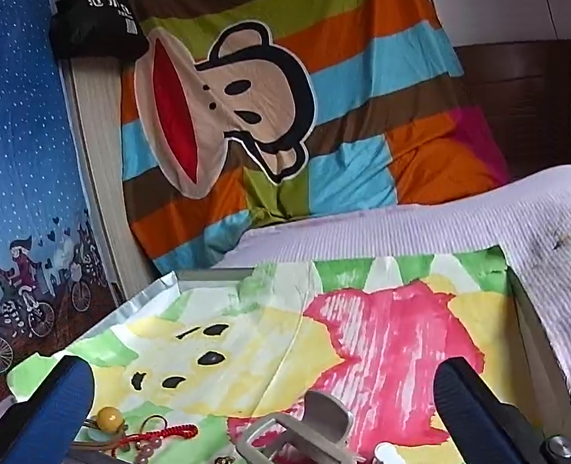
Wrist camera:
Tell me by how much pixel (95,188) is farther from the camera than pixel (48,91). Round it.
24cm

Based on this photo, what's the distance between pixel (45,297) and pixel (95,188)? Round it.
48cm

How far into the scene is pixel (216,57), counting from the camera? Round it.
149cm

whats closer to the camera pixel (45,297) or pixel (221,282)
pixel (221,282)

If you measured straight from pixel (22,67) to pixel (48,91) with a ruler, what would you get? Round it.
13cm

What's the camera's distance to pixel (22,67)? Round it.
92cm

